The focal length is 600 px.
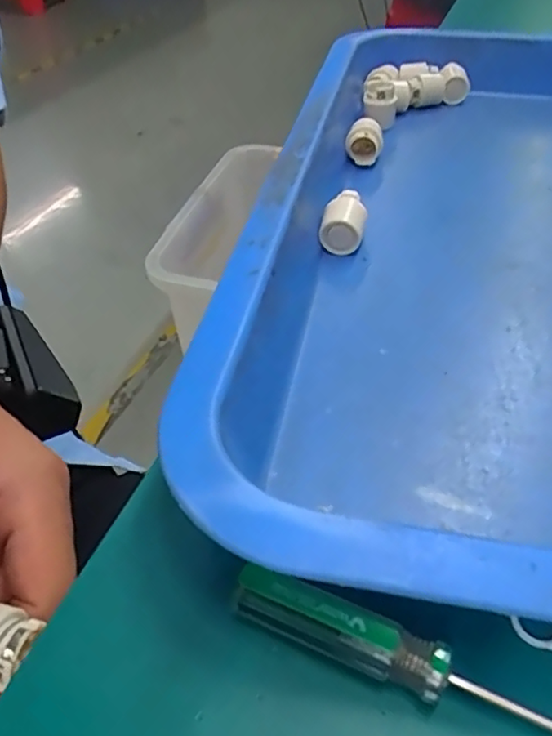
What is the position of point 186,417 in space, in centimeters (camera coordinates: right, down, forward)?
(-2.4, 1.4, 16.5)

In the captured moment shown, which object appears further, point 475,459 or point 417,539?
point 475,459

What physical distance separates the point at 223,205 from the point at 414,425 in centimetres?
106.1

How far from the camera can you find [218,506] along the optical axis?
146 mm

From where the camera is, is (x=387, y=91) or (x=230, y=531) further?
(x=387, y=91)

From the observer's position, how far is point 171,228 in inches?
39.94

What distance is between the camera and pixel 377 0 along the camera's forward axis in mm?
2058

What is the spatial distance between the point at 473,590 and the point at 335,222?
0.189 metres

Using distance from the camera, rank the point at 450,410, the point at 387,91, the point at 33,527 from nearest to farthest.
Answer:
the point at 33,527 → the point at 450,410 → the point at 387,91

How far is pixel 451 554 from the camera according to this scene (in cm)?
13.2

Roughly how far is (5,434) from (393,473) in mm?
128

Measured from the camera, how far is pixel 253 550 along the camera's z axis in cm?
13.8

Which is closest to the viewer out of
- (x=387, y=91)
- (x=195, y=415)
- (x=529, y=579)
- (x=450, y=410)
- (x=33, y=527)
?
(x=529, y=579)

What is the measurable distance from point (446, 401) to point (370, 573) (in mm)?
95

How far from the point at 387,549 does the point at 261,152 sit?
114.0 cm

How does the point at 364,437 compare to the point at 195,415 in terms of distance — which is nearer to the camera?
the point at 195,415

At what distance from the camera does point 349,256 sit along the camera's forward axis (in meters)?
0.288

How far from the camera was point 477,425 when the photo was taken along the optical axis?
0.672 feet

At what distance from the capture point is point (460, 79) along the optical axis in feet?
1.369

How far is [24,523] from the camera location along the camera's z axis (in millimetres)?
186

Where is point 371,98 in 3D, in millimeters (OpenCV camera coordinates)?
(62, -174, 389)

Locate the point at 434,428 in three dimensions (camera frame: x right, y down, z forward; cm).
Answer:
(5.4, 2.1, 20.4)

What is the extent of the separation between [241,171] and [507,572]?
3.773ft
